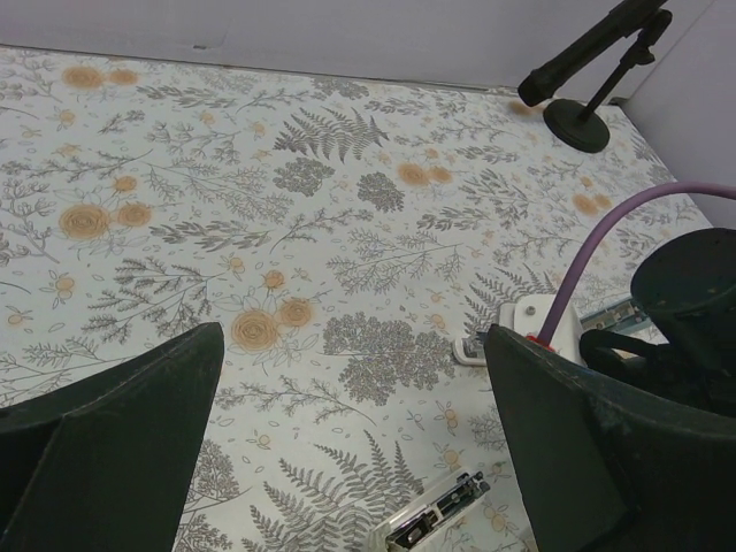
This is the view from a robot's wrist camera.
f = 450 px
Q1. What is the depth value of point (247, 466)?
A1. about 33.1 cm

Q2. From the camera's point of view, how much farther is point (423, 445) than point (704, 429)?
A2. about 31.3 cm

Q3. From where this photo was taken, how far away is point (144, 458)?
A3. about 9.5 cm

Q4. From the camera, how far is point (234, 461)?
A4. about 33.0 cm

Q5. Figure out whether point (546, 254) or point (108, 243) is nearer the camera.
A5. point (108, 243)

